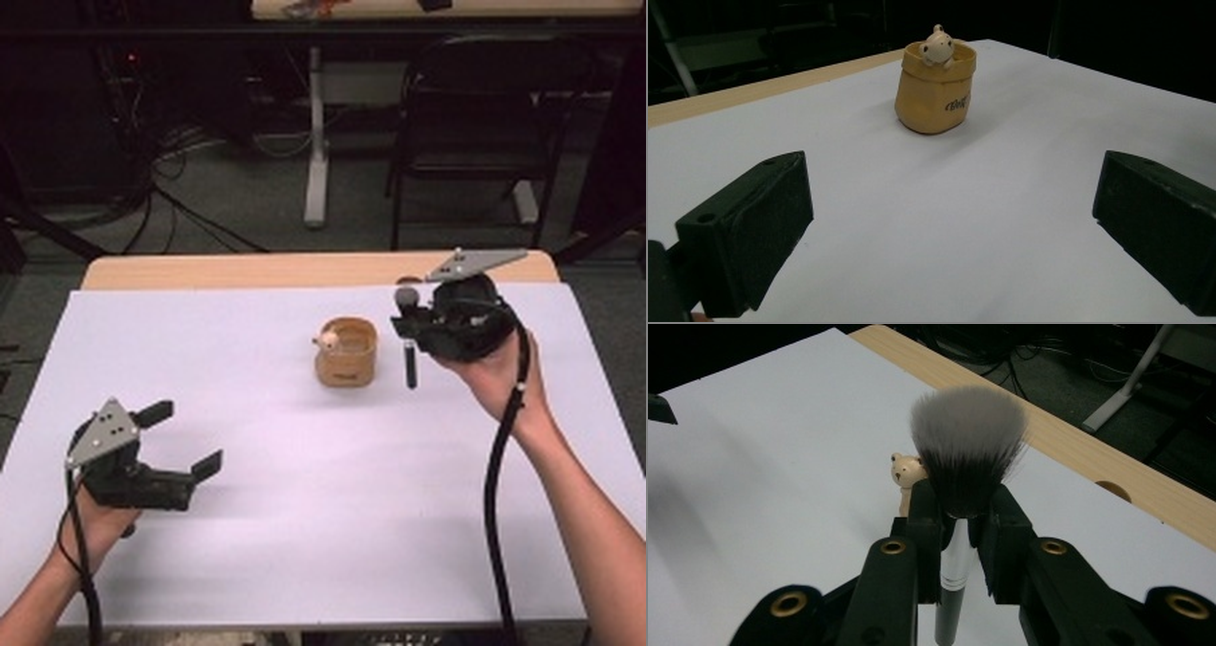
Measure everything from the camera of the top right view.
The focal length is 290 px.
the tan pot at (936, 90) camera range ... 27.9 cm
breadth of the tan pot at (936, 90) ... 7.3 cm
